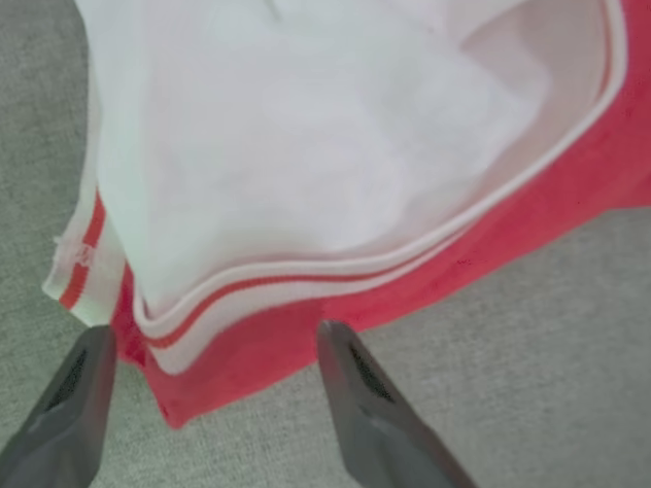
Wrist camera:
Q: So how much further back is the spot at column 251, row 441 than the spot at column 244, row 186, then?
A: 2.7 cm
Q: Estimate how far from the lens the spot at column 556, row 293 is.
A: 15.7 cm
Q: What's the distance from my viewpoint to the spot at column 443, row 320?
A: 14.8 cm
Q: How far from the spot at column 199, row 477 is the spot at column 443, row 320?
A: 8.2 cm
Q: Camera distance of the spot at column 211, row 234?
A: 11.2 cm
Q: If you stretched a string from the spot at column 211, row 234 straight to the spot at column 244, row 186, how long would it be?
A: 1.3 cm
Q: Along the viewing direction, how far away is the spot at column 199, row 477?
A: 13.7 cm
